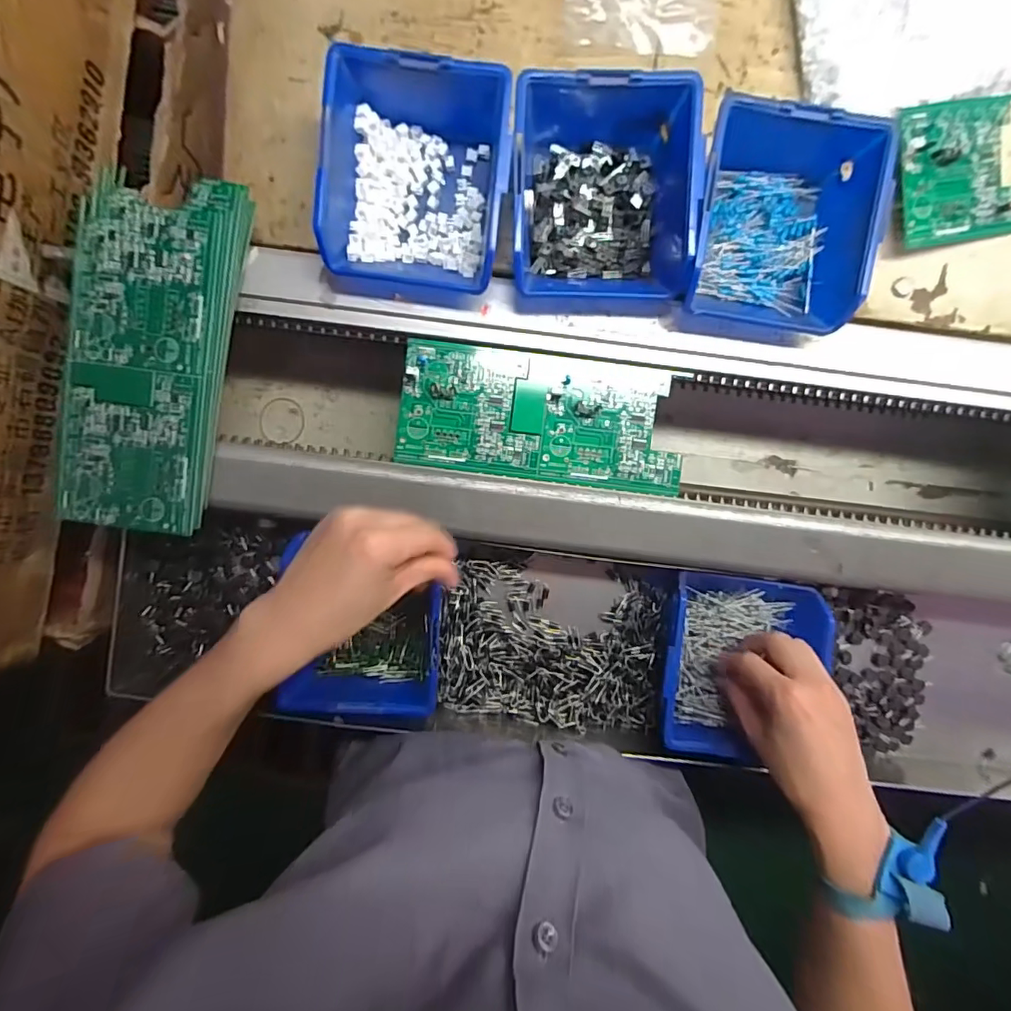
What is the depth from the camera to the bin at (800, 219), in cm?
36.4
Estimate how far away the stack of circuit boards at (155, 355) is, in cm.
35.9
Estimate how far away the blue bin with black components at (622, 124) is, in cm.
35.5
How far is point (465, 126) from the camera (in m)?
0.32
